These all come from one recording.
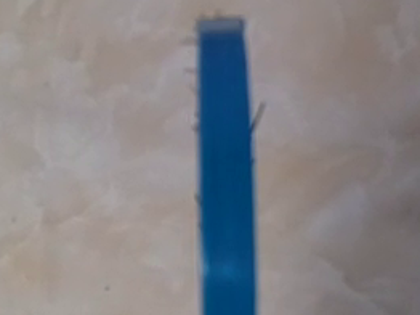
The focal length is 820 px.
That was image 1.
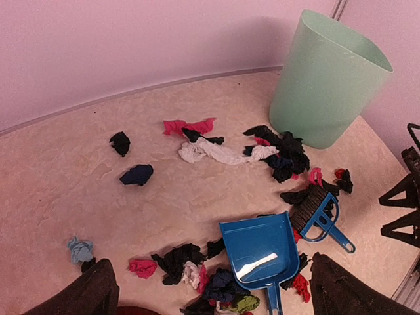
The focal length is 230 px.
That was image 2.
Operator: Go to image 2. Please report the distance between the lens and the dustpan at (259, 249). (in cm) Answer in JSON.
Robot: {"result_cm": 34.6}
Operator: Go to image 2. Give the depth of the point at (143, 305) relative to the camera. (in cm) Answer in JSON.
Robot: {"result_cm": 28.2}
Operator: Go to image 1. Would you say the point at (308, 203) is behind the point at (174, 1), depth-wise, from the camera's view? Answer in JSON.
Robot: {"result": false}
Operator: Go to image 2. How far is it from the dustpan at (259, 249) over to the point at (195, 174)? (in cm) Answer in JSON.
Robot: {"result_cm": 17.8}
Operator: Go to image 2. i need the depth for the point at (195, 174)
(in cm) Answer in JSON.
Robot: {"result_cm": 43.1}
